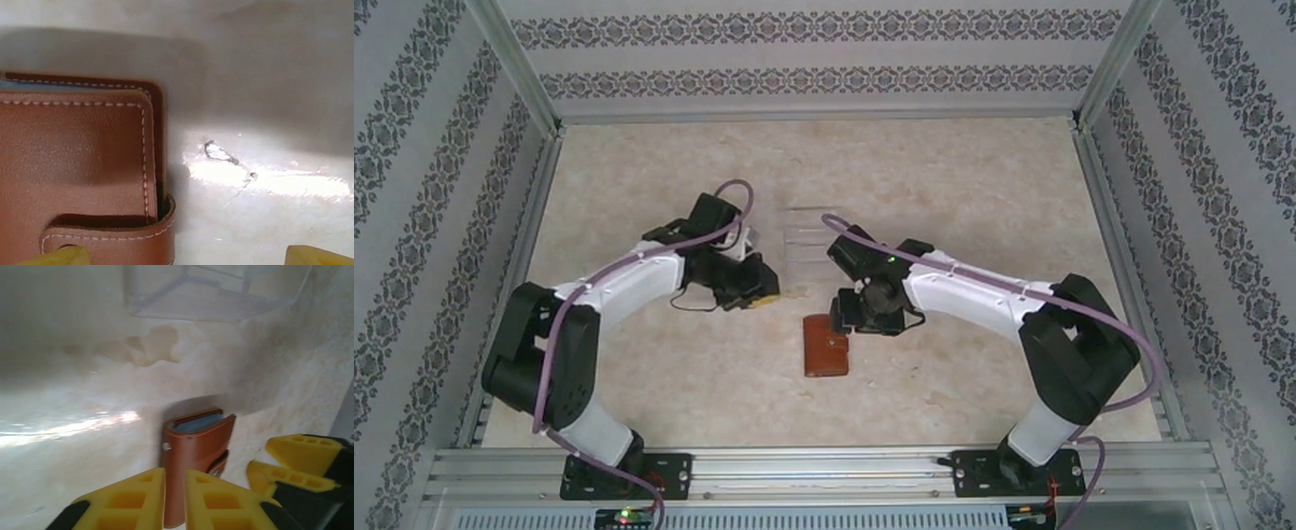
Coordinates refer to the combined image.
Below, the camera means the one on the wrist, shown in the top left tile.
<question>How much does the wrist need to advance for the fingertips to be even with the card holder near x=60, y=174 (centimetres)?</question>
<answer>Roughly 2.8 cm.</answer>
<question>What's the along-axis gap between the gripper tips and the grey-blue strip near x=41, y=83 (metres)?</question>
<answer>It's 0.046 m.</answer>
